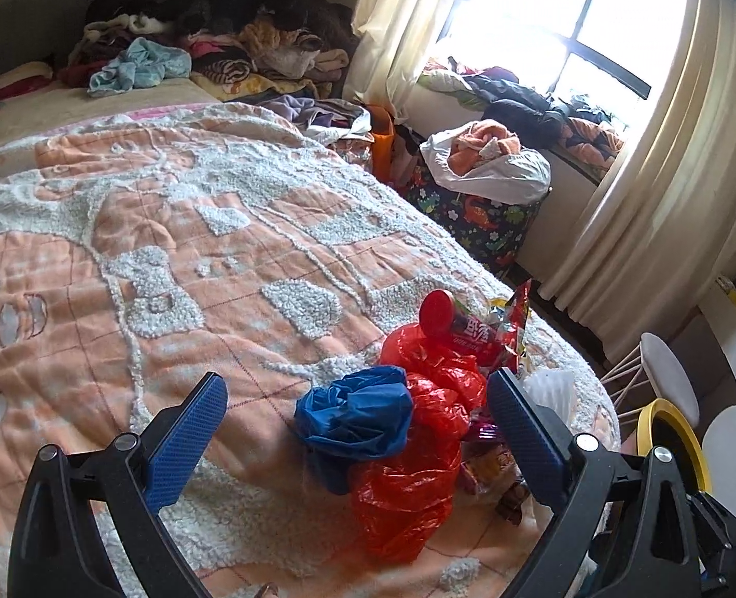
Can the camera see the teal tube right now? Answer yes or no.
No.
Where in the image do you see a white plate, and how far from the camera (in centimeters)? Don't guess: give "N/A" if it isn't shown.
N/A
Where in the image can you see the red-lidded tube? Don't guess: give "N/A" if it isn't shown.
column 441, row 316
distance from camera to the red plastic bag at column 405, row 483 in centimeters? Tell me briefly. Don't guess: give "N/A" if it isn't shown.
12.7cm or so.
